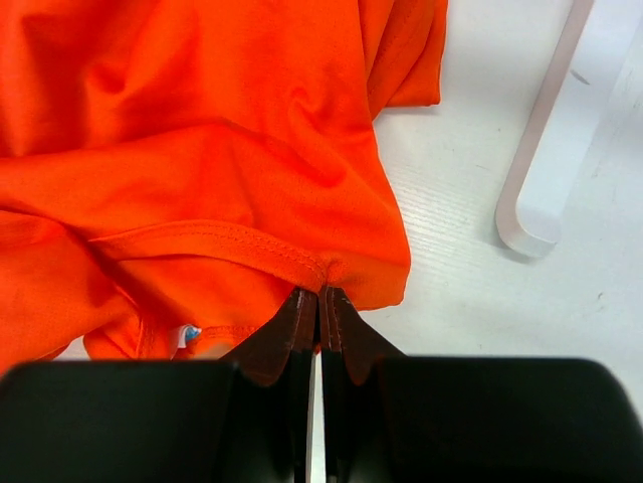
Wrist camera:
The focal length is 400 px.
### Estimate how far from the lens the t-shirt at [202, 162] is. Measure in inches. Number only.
6.9

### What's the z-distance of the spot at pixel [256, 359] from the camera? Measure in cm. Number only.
7.8

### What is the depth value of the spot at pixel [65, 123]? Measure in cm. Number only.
18.9

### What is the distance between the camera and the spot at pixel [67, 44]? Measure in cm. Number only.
18.1

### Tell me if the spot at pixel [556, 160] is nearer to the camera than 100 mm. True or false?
false

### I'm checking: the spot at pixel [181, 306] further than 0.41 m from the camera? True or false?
false

